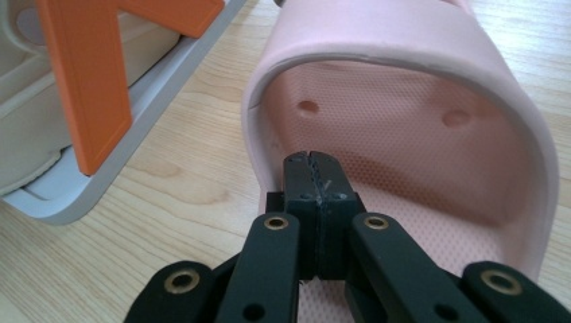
is the camera less than 29 centimetres away from the surface at (315, 98) yes
is the camera less than 9 centimetres away from the surface at (191, 82) no
is the camera less than 20 centimetres away from the surface at (62, 15) yes
is the camera less than 10 centimetres away from the surface at (232, 22) no
is the camera less than 5.2 centimetres away from the surface at (438, 140) no
is the camera less than 21 centimetres away from the surface at (22, 69) yes
What distance is there between the surface at (315, 98) and the surface at (22, 69)? Measure in cm. They're about 14.4 centimetres apart.
distance the surface at (438, 140) and the surface at (62, 15)
Measure in cm. My estimate is 16.4 centimetres.
